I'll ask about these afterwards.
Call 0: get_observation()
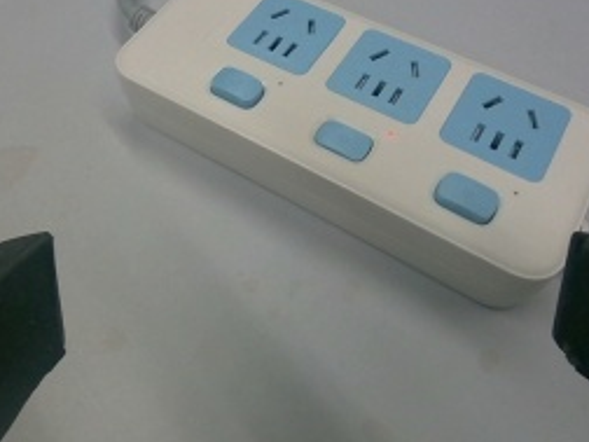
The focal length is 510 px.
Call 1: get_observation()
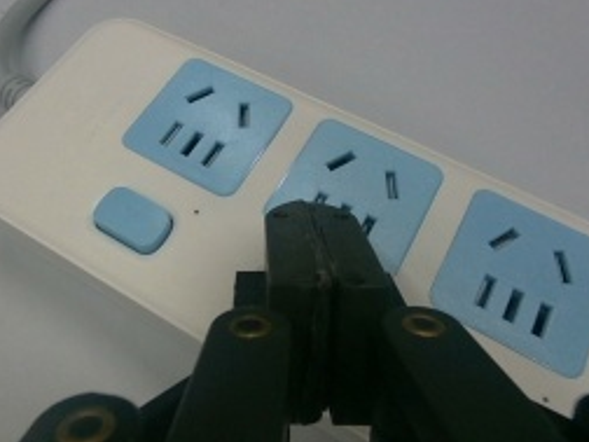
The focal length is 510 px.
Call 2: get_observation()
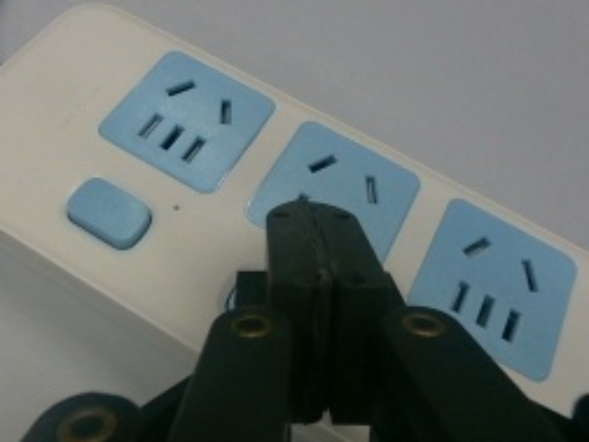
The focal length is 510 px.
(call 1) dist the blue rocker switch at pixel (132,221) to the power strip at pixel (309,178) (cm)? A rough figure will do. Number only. 4
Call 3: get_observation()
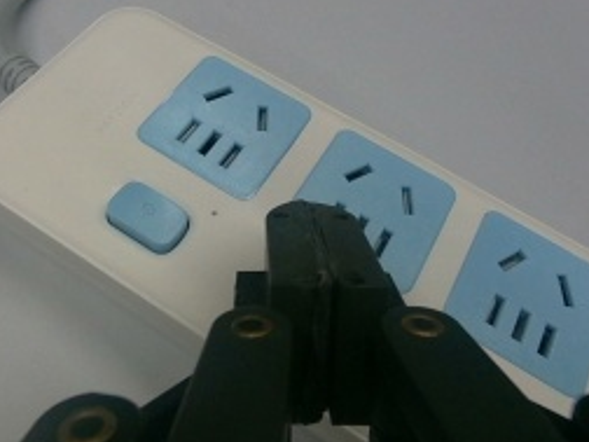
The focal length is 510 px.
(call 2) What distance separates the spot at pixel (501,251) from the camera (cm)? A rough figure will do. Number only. 13
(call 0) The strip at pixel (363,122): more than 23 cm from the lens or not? no
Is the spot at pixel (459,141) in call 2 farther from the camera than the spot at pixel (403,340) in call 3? yes
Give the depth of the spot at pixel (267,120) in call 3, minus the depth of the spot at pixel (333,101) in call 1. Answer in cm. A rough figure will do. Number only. -4
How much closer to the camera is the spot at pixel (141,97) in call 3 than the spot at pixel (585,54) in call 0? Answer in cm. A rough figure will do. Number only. 10
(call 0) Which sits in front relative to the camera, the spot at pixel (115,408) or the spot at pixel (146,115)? spot at pixel (115,408)
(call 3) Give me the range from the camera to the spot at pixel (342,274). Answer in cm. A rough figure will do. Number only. 8
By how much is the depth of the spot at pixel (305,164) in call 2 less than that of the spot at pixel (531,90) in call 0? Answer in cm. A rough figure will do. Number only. 5
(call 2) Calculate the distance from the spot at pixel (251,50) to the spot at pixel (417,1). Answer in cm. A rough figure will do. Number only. 8
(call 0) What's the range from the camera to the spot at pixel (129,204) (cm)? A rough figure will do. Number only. 19
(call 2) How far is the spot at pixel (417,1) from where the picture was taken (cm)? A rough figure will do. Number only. 21
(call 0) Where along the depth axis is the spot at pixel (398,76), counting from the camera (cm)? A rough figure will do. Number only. 18
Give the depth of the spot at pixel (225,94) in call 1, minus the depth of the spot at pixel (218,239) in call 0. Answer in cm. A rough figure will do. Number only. -5
